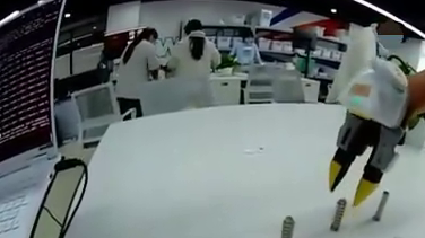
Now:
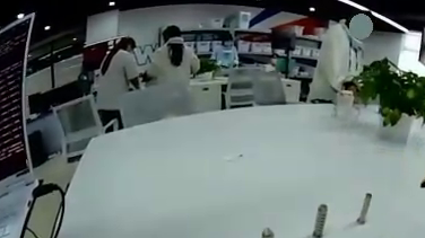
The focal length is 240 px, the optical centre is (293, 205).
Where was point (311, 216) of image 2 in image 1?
[329, 209]
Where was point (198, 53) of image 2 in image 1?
[219, 48]
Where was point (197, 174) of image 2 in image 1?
[216, 163]
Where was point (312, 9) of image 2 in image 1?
[334, 11]
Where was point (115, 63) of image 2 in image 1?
[137, 53]
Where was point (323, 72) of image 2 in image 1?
[345, 75]
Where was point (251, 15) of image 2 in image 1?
[273, 13]
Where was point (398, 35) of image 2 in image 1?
[418, 41]
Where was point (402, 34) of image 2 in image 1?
[423, 40]
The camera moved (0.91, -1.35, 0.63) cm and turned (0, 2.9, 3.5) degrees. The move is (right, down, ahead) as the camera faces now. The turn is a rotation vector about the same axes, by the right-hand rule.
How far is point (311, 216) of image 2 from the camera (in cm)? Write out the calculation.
Same point in image 1: (329, 209)
Lens distortion: small
Corrected for the turn = (329, 209) rotated by (0, -2.9, -3.5) degrees = (317, 207)
Shift in y = 207 - 216 = -9 px, too small to triangulate
Estimated depth: about 42.6 cm
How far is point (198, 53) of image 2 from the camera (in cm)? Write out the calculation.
Same point in image 1: (219, 48)
Lens distortion: too large to triangulate
Estimated depth: about 431.8 cm
